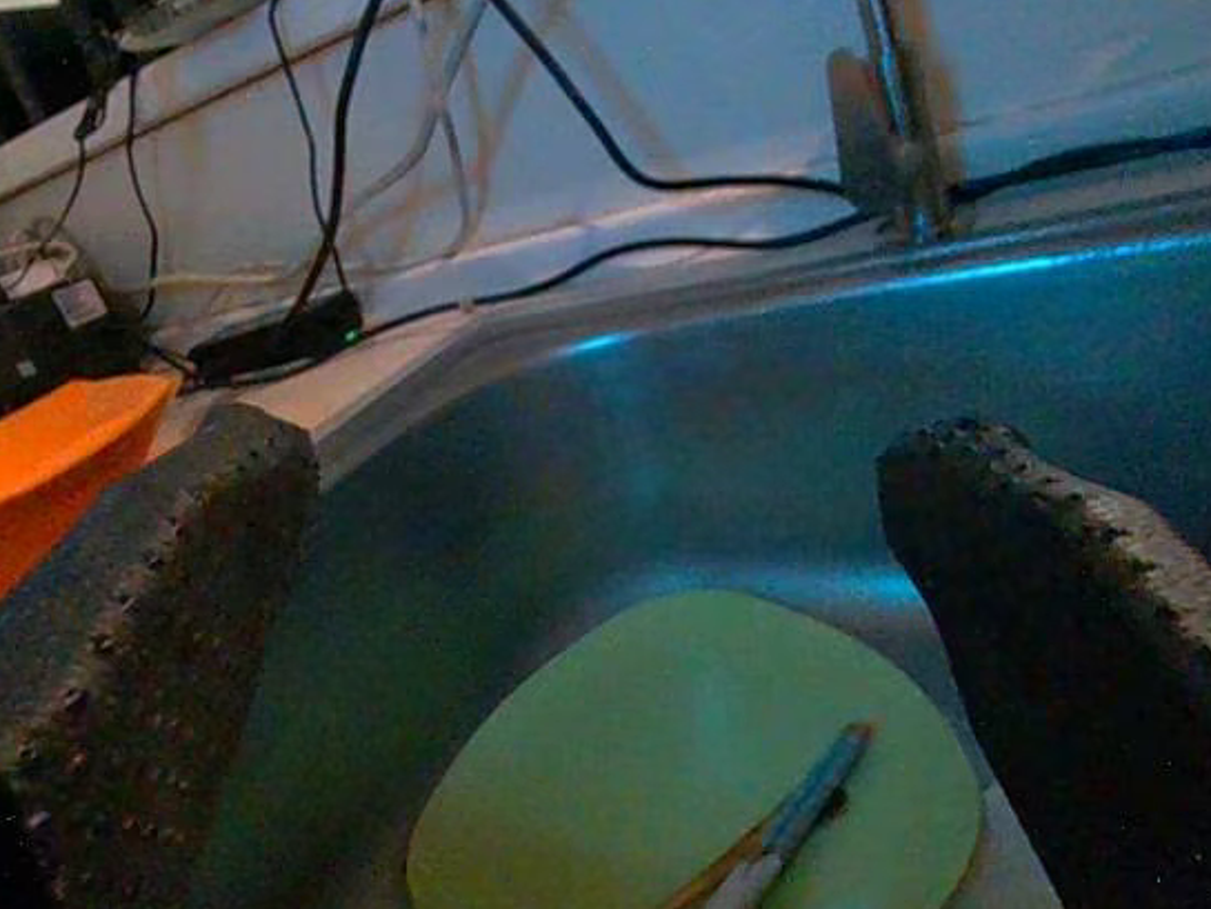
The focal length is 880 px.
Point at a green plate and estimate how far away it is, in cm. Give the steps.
Location: (641, 752)
Opposite edges: (461, 754), (963, 754)
Span in the image = 963 − 461 = 502 px
True span ≈ 21.6 cm
Distance from the camera = focal length × true span / span in the image = 880 × 21.6 / 502 = 37.9 cm
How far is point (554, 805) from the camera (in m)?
0.37
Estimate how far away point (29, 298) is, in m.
0.72
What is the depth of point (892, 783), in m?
0.32
